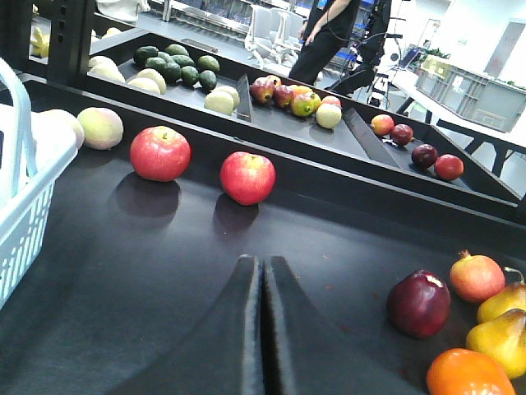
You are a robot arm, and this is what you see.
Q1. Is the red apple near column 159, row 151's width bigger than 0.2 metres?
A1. Nope

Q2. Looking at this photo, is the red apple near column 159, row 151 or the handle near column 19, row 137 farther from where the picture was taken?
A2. The red apple is deeper.

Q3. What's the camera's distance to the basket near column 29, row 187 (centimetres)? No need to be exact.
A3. The depth is 32 centimetres.

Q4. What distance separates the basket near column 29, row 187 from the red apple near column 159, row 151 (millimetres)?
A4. Close to 344 millimetres.

